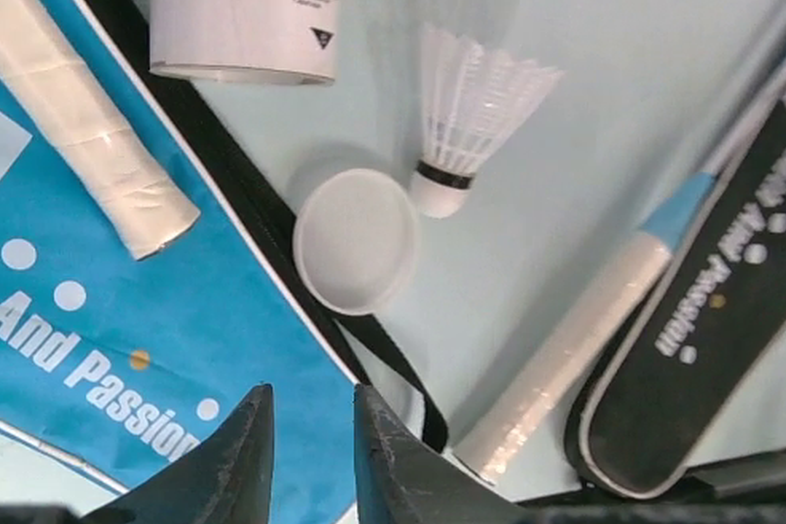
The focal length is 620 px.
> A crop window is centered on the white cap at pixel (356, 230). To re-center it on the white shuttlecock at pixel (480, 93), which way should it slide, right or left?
Right
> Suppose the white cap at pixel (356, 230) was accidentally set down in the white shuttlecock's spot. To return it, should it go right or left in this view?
Left
